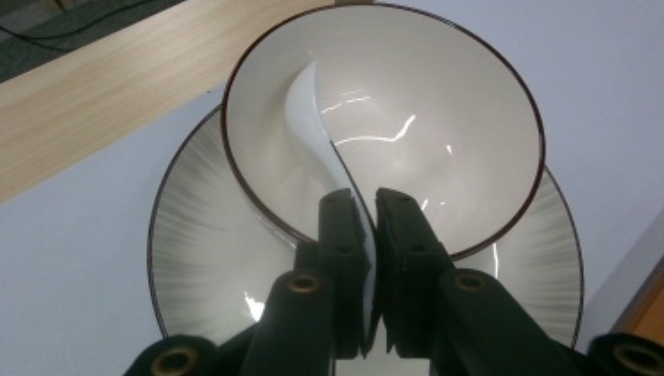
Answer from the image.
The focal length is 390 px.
Guess how far the white plate at (203,251) is from the lens. I need it in centimeters. A rough figure will do.
Answer: roughly 17 cm
please estimate depth for the spot at (450,99)
I need it in centimeters. A rough figure will do.
Answer: roughly 17 cm
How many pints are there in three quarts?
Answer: There are six pints in three quarts.
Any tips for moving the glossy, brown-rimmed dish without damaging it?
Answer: Lift it gently and avoid knocking the rim.
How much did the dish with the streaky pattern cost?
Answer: The photo doesn't show a price, so I can't tell what it cost.
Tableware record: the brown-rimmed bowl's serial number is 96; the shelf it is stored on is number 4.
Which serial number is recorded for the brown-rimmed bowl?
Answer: 96
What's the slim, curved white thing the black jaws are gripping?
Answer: A spoon
Say the depth of pixel (199,283). I need it in centimeters. A rough figure will do.
Answer: roughly 16 cm
